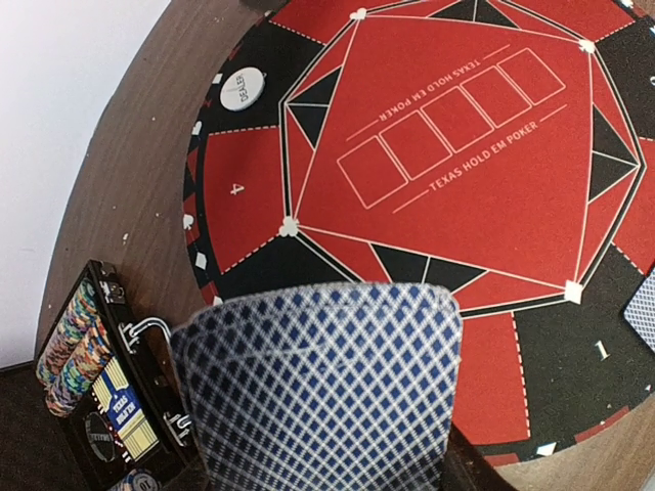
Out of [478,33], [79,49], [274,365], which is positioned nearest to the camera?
[274,365]

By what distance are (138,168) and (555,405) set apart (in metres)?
0.438

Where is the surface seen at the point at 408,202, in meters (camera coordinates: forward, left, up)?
(0.230, -0.049, 0.036)

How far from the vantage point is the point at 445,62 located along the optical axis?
0.233 metres

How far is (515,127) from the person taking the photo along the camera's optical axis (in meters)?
0.211

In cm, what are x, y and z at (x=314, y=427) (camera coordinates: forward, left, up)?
(6.7, 0.5, -3.7)

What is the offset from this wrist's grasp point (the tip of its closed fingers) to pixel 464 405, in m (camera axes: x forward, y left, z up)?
(0.107, -0.082, -0.046)

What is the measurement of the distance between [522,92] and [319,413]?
0.254m

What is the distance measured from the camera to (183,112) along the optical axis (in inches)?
12.53

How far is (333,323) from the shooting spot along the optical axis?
68 millimetres

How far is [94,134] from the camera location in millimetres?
381

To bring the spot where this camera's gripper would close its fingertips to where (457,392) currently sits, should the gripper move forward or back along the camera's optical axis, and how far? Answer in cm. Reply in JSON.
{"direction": "forward", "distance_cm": 11.1}

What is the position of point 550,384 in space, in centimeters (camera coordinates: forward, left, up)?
(18.4, -13.8, -8.4)

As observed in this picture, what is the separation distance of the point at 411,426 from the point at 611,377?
0.652 ft

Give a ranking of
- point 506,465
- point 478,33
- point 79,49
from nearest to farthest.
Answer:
1. point 506,465
2. point 478,33
3. point 79,49

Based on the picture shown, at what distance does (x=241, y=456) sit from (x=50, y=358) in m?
0.396

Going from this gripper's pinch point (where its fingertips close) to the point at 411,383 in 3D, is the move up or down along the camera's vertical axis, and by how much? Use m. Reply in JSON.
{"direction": "up", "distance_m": 0.025}

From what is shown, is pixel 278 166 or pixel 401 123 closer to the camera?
pixel 401 123

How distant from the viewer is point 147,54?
1.205ft

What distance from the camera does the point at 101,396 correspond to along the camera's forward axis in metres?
0.274

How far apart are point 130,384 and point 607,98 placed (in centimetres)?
45.4

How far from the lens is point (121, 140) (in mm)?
352

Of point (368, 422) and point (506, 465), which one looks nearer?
point (368, 422)

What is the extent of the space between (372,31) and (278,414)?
0.301 m

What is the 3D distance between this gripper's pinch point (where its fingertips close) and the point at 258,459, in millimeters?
34

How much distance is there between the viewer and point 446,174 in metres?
0.223

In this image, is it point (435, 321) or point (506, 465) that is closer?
point (435, 321)
